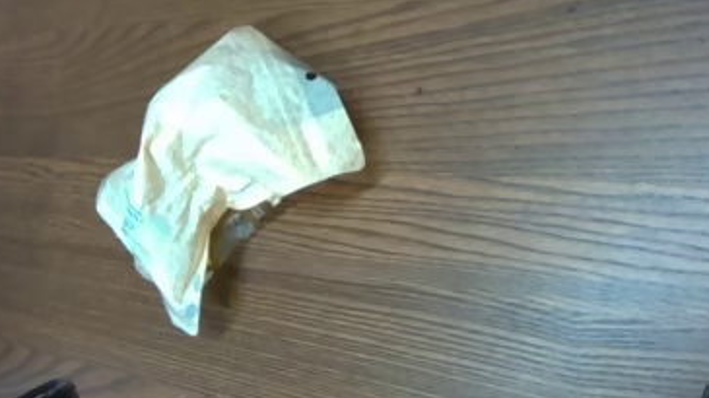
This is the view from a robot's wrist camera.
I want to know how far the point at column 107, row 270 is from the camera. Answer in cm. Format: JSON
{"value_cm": 51.1}

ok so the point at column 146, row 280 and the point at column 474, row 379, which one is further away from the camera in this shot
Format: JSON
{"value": "point at column 146, row 280"}

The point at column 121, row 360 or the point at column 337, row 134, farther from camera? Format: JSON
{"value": "point at column 121, row 360"}

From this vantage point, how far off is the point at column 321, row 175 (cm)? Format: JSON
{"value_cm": 39.4}

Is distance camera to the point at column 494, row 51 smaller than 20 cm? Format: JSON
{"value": false}

